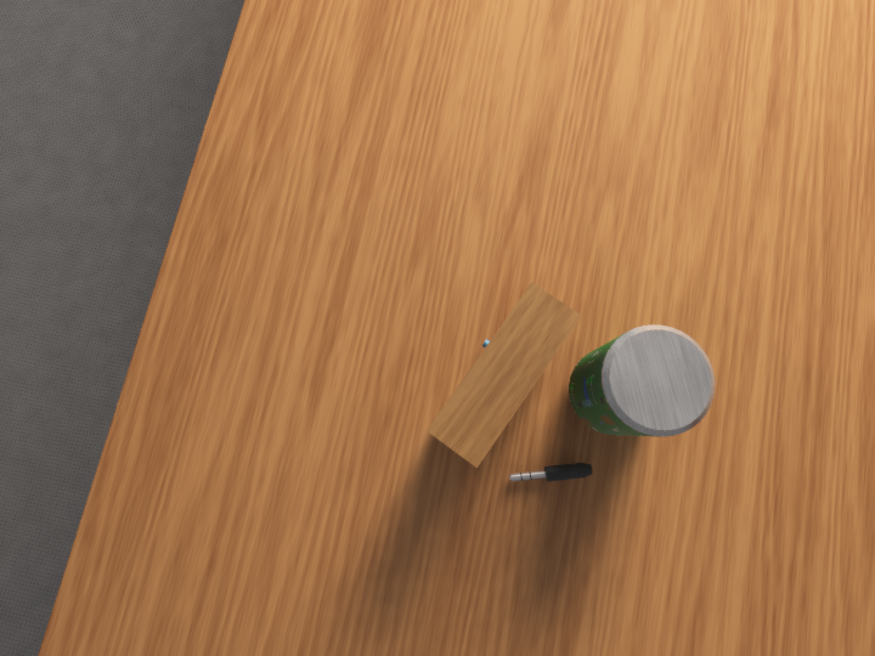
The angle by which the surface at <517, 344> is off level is 0°.
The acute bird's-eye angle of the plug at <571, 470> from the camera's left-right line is 6°.
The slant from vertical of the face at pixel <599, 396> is 1°.
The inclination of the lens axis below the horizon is 79°.
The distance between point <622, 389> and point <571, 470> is 4.5 inches.
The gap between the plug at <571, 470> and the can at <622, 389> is 1.1 inches.
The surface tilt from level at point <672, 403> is 0°.
